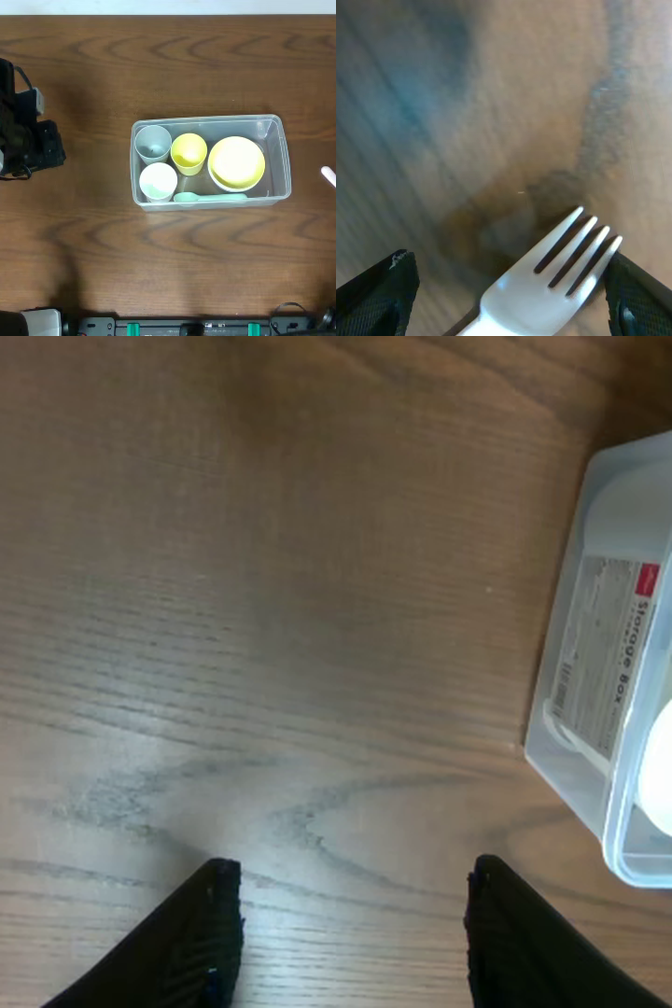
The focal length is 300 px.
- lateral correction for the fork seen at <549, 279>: right
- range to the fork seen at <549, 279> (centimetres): 9
